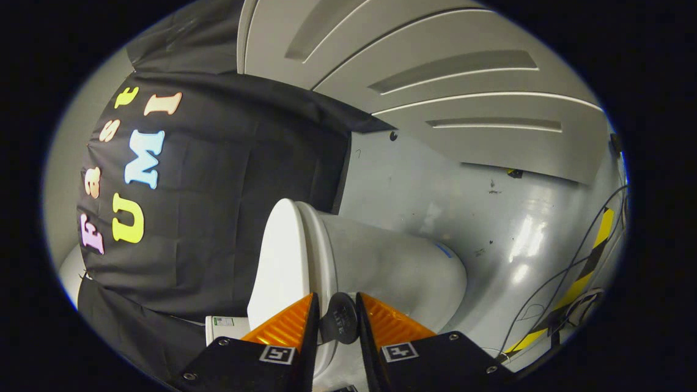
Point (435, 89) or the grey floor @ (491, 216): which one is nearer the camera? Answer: point (435, 89)
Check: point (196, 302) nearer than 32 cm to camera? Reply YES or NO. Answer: NO
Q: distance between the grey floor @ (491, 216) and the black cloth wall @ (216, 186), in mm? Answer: about 1147 mm
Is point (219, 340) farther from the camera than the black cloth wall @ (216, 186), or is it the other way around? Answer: the black cloth wall @ (216, 186)
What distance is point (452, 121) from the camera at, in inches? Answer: about 10.4 in
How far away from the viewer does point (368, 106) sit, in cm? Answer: about 29.9 cm
